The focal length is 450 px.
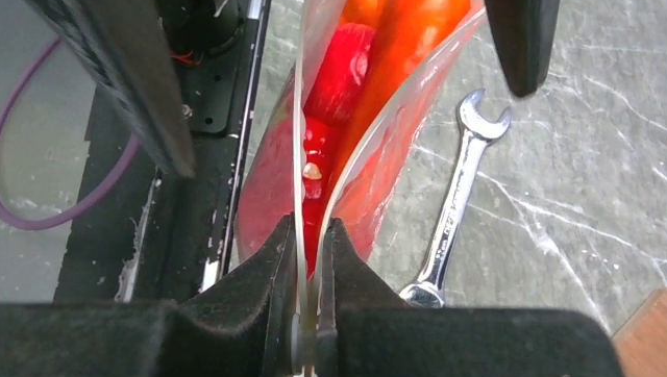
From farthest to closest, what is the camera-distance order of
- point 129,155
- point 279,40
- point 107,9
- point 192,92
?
1. point 279,40
2. point 192,92
3. point 129,155
4. point 107,9

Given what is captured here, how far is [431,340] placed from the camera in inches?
1.27

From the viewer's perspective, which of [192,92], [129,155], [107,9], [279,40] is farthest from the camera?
[279,40]

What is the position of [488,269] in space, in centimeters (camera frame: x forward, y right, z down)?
(37.5, 12.7, 6.6)

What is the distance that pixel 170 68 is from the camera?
11.9 centimetres

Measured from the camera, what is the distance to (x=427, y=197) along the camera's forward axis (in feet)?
1.26

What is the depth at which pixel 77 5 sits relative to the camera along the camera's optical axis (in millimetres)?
87

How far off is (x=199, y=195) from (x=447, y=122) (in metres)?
0.22

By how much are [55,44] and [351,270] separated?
400mm

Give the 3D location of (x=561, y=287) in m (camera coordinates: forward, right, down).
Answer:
(0.377, 0.189, 0.082)

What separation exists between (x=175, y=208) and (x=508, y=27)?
309 millimetres

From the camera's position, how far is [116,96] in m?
0.10

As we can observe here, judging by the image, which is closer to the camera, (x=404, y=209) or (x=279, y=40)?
(x=404, y=209)

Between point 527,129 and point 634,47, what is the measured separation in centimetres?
15.2

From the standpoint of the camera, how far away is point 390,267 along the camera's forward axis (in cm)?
36.9

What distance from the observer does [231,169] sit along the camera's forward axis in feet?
1.23

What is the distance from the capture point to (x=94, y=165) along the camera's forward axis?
0.36 m

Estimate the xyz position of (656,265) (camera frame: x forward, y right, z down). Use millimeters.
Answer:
(388, 277, 66)

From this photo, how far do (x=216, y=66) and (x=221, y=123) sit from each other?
5.4 cm

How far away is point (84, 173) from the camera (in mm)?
359

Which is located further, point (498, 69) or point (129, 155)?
point (498, 69)

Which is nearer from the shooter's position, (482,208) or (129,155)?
(129,155)
